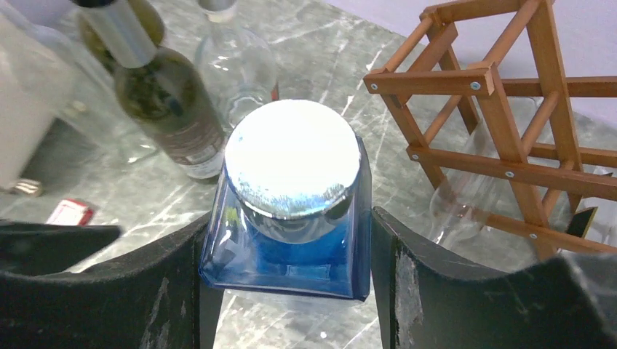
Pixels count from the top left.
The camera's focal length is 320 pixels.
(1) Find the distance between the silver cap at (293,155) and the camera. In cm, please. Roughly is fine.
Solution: 10 cm.
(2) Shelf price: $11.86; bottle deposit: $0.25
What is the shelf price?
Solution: $11.86
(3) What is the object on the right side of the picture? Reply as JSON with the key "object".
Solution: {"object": "wooden rack"}
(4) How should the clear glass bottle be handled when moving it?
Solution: Gently, with a firm grip, kept upright
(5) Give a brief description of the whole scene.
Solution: A dark gripper holds an object upright over a grey speckled countertop, seen from above. Several glass bottles stand together toward the upper left. A brown slatted wooden frame stands on the right.
